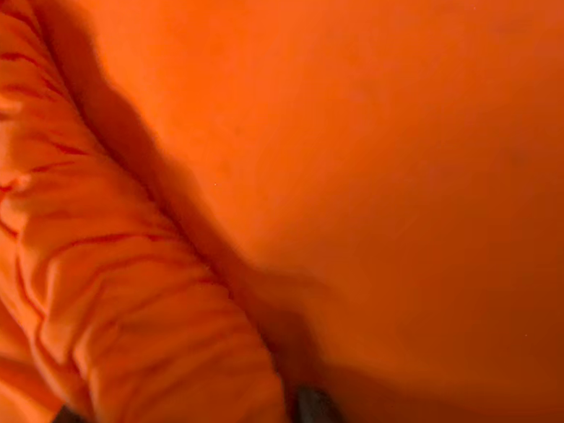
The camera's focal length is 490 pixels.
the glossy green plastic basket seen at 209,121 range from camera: glossy green plastic basket not visible
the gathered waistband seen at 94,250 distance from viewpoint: 3.6 inches
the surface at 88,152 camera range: 4.0 inches
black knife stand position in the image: no black knife stand in this image
